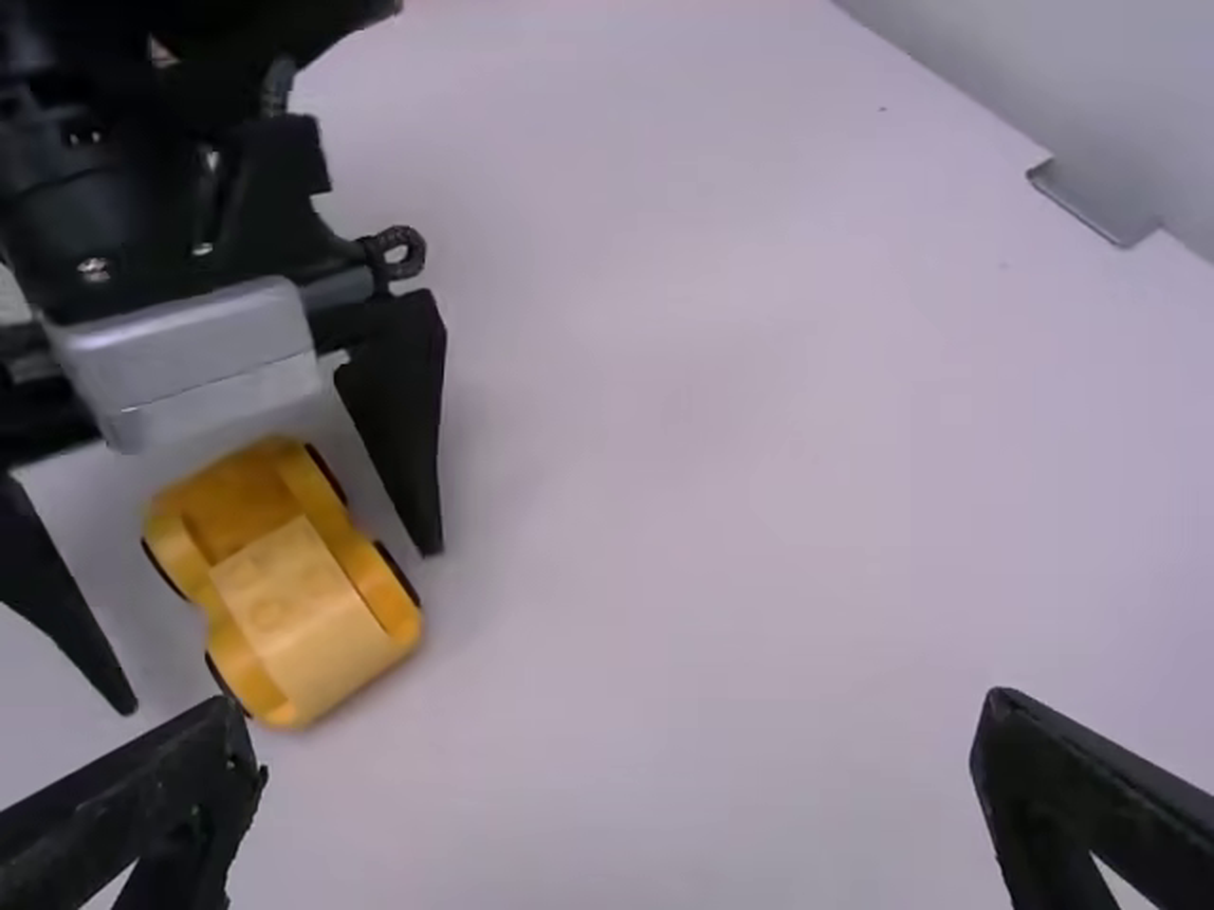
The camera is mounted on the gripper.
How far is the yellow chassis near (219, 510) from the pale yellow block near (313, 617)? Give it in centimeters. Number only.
5.7

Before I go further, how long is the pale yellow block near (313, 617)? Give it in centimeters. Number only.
5.2

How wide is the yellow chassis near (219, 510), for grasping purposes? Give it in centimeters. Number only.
5.1

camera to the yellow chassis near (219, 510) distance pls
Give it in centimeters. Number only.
23.7

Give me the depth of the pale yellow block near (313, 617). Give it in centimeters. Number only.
21.1

